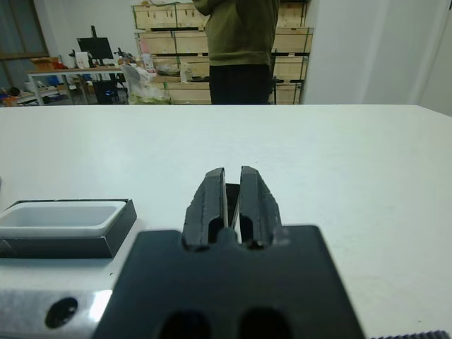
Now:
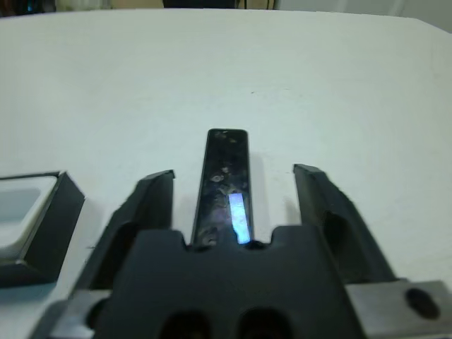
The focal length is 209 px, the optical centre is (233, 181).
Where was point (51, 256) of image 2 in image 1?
[115, 242]
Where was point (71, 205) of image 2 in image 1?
[129, 220]
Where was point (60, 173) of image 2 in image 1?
[128, 200]
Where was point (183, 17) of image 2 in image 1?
[219, 111]
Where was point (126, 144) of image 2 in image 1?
[166, 190]
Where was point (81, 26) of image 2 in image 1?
[149, 115]
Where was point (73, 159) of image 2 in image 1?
[133, 197]
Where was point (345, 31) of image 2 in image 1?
[343, 119]
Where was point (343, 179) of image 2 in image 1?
[305, 220]
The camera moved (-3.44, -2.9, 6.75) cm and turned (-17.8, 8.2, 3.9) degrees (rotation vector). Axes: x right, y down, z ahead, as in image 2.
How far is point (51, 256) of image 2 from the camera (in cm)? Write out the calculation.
In image 1: (115, 242)
Lens distortion: small
Corrected for the turn = (115, 242) rotated by (17.8, -8.2, -3.9) degrees = (81, 187)
Parallax in y = 187 - 256 = -69 px
Pixels from centre = 187 - 181 = 6 px
Depth = (focal length * move down - pixels from centre * move ahead) / parallax = (209 * (-2.9) - 6 * 6.75) / (-69) = (-606.1 - 40.5) / (-69) = -646.6 / (-69) = 9.4 cm
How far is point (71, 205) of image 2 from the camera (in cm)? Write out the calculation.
In image 1: (129, 220)
Lens distortion: small
Corrected for the turn = (129, 220) rotated by (17.8, -8.2, -3.9) degrees = (91, 164)
Parallax in y = 164 - 205 = -41 px
Pixels from centre = 164 - 181 = -17 px
Depth = (focal length * move down - pixels from centre * move ahead) / parallax = (209 * (-2.9) - (-17) * 6.75) / (-41) = (-606.1 - (-114.75)) / (-41) = -491.35 / (-41) = 12.0 cm
